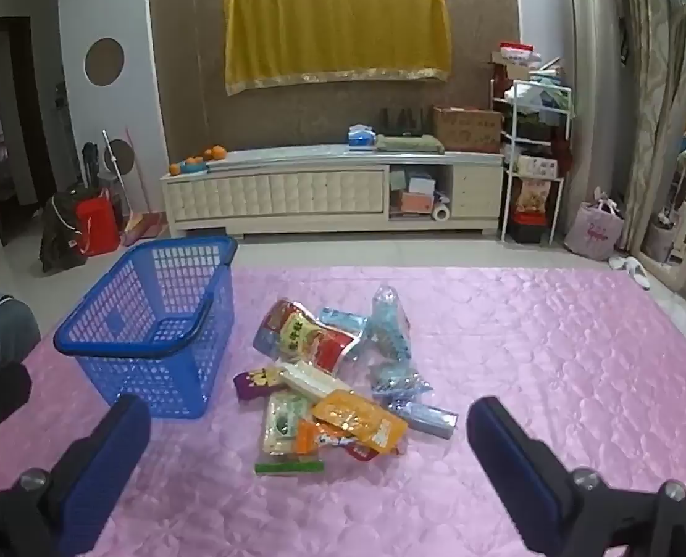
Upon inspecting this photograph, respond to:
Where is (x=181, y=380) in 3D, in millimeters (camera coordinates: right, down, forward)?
(-162, 104, 348)

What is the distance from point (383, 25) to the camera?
1.574 meters

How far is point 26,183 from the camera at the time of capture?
2672 mm

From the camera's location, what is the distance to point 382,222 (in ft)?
5.974

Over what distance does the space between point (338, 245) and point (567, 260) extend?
1.143m

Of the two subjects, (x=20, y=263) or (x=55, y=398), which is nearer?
(x=55, y=398)

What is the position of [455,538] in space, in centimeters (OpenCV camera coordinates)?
(10.5, 22.7, 26.5)

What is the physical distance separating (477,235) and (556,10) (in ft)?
4.694

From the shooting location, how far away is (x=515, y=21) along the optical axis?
156.0 centimetres

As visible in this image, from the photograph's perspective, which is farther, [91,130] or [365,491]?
[91,130]

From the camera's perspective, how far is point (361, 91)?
1.823m

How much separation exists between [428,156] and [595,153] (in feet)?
2.959

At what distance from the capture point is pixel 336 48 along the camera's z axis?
164.0 cm

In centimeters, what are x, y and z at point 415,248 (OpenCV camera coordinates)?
(33.8, -13.7, 172.8)

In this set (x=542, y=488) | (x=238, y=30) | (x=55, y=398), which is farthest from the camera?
(x=238, y=30)

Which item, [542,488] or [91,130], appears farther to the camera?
[91,130]

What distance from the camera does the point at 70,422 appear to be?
35.9 cm

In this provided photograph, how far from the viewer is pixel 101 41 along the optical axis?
1.551 meters

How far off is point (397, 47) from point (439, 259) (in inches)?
42.62

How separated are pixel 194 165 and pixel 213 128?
0.352 m

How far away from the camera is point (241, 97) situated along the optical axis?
183.6 cm

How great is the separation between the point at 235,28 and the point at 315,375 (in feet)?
6.124

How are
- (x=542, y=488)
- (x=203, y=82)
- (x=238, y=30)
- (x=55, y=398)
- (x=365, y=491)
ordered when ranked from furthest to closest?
1. (x=203, y=82)
2. (x=238, y=30)
3. (x=55, y=398)
4. (x=365, y=491)
5. (x=542, y=488)
